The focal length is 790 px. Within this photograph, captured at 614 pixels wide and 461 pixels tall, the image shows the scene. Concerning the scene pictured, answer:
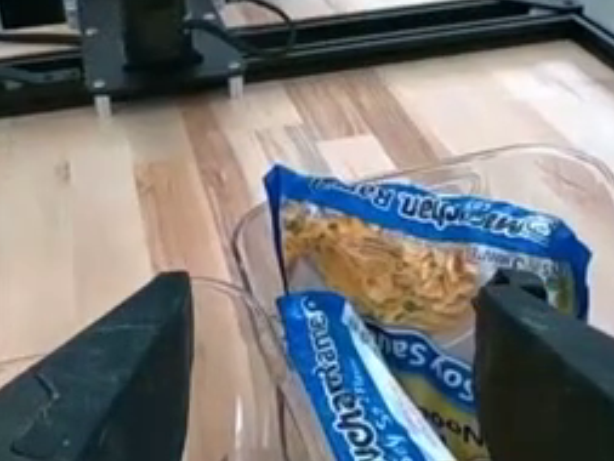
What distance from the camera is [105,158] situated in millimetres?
544

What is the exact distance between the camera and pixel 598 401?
0.072 m

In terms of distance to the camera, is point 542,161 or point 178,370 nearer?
point 178,370

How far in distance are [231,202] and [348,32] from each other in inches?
9.38

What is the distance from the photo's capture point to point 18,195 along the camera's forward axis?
0.510 m

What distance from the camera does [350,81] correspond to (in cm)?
63.2

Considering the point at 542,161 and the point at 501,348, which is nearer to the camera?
the point at 501,348

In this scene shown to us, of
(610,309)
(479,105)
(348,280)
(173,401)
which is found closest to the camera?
(173,401)

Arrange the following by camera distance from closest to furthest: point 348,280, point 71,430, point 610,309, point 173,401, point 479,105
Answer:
point 71,430 < point 173,401 < point 348,280 < point 610,309 < point 479,105

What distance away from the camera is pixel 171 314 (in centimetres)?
8.9

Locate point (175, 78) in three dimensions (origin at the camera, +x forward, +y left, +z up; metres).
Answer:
(0.588, 0.101, 0.117)

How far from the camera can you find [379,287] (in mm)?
294

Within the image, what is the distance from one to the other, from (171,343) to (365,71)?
577mm

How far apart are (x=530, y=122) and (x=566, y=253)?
1.088ft

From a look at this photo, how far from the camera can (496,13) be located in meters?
0.695

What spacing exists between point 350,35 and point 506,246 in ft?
1.387

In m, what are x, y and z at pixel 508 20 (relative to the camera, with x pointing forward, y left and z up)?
(0.680, -0.175, 0.184)

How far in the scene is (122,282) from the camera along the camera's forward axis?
442mm

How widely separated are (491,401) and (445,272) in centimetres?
19.3

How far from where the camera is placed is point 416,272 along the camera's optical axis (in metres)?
0.290

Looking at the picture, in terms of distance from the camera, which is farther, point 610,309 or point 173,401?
point 610,309

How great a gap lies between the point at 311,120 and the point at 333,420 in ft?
1.234

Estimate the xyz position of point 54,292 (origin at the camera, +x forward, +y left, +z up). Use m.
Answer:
(0.436, 0.143, -0.035)
